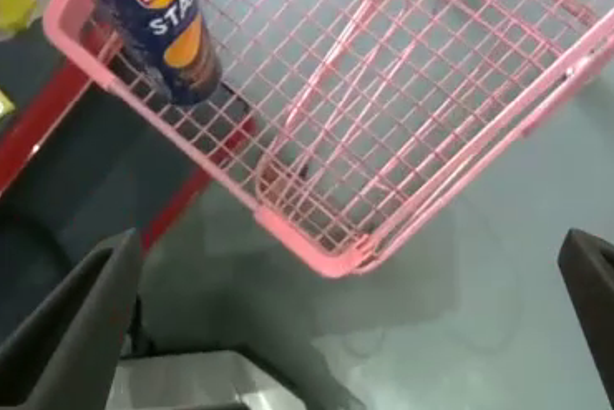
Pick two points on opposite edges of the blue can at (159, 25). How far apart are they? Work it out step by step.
Real span ≈ 6.2 cm
Edge pixels: (126, 44), (198, 3)
Span in pixels = √((198 - 126)² + (44 - 3)²) = 83 px
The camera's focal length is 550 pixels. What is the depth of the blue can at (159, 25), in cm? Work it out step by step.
Depth = focal length × real span / span in pixels = 550 × 6.2 / 83 = 41.1 cm
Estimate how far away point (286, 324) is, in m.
1.08
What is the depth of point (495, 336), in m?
1.03
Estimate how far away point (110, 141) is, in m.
1.05
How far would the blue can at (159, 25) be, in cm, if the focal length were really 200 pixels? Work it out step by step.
Depth = focal length × real span / span in pixels = 200 × 6.2 / 83 = 14.9 cm
